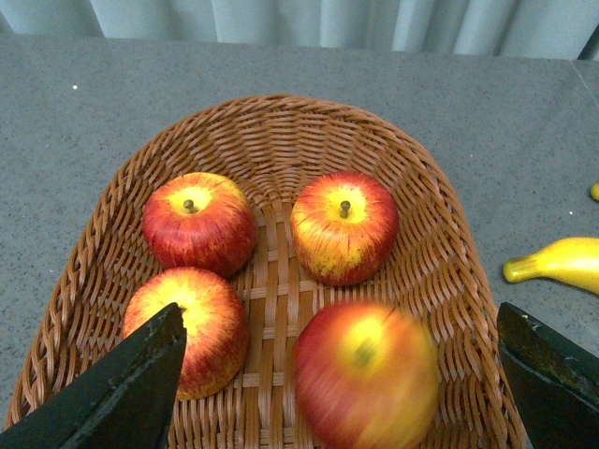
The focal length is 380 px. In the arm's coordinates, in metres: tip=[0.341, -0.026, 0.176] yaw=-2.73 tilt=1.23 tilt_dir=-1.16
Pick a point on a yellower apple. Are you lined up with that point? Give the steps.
Yellower apple: at (343, 224)
Going straight down, the gripper lands at: (317, 398)
Offset right in the picture: about 0.018 m
Offset up in the picture: about 0.099 m
Picture right, in the arm's axes = (cos(yaw), sin(yaw)) = (cos(-2.73), sin(-2.73)) = (-0.916, -0.400)
Picture up, in the arm's axes = (-sin(yaw), cos(yaw)) = (0.400, -0.916)
Move = offset right * picture right + offset up * picture up = 0.018 * (-0.916, -0.400) + 0.099 * (0.400, -0.916) = (0.023, -0.098) m
Target = tip + move = (0.341, -0.026) + (0.023, -0.098) = (0.364, -0.124) m
Distance to move = sqrt(0.023^2 + (-0.098)^2) = 0.101 m
Lined up (within 0.02 m)? 0.101 >= 0.02, so no
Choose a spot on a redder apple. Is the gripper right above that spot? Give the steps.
Redder apple: at (365, 359)
Going straight down, the gripper lands at: (317, 398)
Offset right in the picture: about 0.021 m
Offset up in the picture: about 0.014 m
Picture right, in the arm's axes = (cos(yaw), sin(yaw)) = (cos(-2.73), sin(-2.73)) = (-0.916, -0.400)
Picture up, in the arm's axes = (-sin(yaw), cos(yaw)) = (0.400, -0.916)
Move = offset right * picture right + offset up * picture up = 0.021 * (-0.916, -0.400) + 0.014 * (0.400, -0.916) = (-0.014, -0.021) m
Target = tip + move = (0.341, -0.026) + (-0.014, -0.021) = (0.327, -0.047) m
Distance to move = sqrt((-0.014)^2 + (-0.021)^2) = 0.025 m
Lined up (within 0.02 m)? 0.025 >= 0.02, so no
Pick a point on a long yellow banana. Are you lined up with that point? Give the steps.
Long yellow banana: at (568, 261)
Going straight down, the gripper lands at: (317, 398)
Offset right in the picture: about 0.187 m
Offset up in the picture: about 0.107 m
Picture right, in the arm's axes = (cos(yaw), sin(yaw)) = (cos(-2.73), sin(-2.73)) = (-0.916, -0.400)
Picture up, in the arm's axes = (-sin(yaw), cos(yaw)) = (0.400, -0.916)
Move = offset right * picture right + offset up * picture up = 0.187 * (-0.916, -0.400) + 0.107 * (0.400, -0.916) = (-0.128, -0.173) m
Target = tip + move = (0.341, -0.026) + (-0.128, -0.173) = (0.213, -0.199) m
Distance to move = sqrt((-0.128)^2 + (-0.173)^2) = 0.215 m
Lined up (within 0.02 m)? 0.215 >= 0.02, so no
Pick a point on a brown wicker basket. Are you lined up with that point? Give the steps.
Brown wicker basket: at (273, 142)
Going straight down, the gripper lands at: (317, 398)
Offset right in the picture: about -0.031 m
Offset up in the picture: about 0.217 m
Picture right, in the arm's axes = (cos(yaw), sin(yaw)) = (cos(-2.73), sin(-2.73)) = (-0.916, -0.400)
Picture up, in the arm's axes = (-sin(yaw), cos(yaw)) = (0.400, -0.916)
Move = offset right * picture right + offset up * picture up = -0.031 * (-0.916, -0.400) + 0.217 * (0.400, -0.916) = (0.115, -0.186) m
Target = tip + move = (0.341, -0.026) + (0.115, -0.186) = (0.456, -0.212) m
Distance to move = sqrt(0.115^2 + (-0.186)^2) = 0.219 m
Lined up (within 0.02 m)? 0.219 >= 0.02, so no
